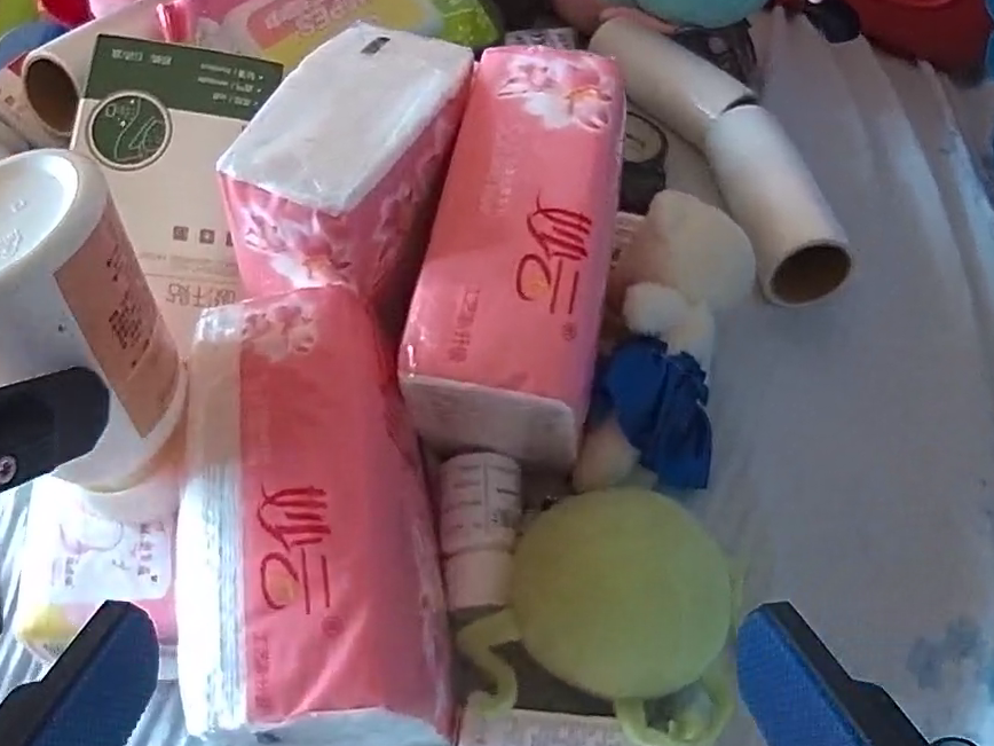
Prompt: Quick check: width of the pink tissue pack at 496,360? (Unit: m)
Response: Approx. 0.047m.

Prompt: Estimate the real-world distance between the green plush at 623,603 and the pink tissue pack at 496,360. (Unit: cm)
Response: Approx. 7.5cm.

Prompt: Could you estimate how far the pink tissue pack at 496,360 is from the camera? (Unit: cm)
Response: Approx. 17.2cm.

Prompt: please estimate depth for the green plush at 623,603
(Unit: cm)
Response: Approx. 18.4cm.

